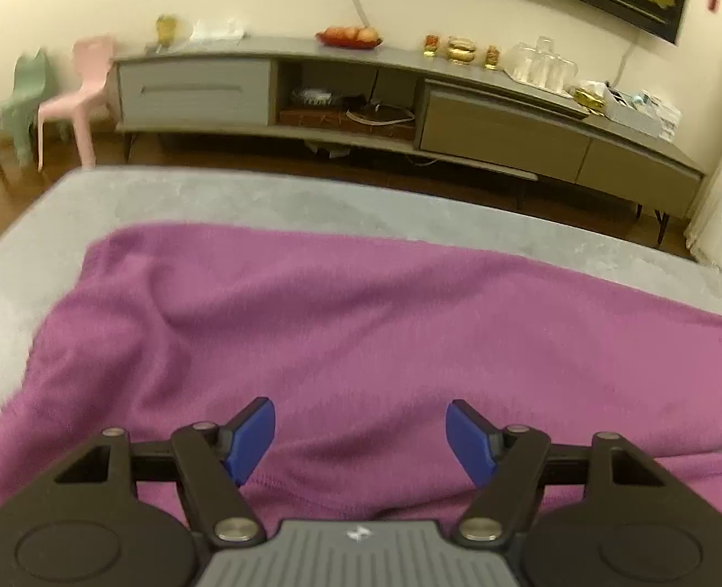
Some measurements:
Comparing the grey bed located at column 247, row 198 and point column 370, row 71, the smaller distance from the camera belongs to the grey bed located at column 247, row 198.
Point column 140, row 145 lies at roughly 147 cm from the camera.
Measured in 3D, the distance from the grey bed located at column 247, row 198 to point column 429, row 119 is 96 cm.
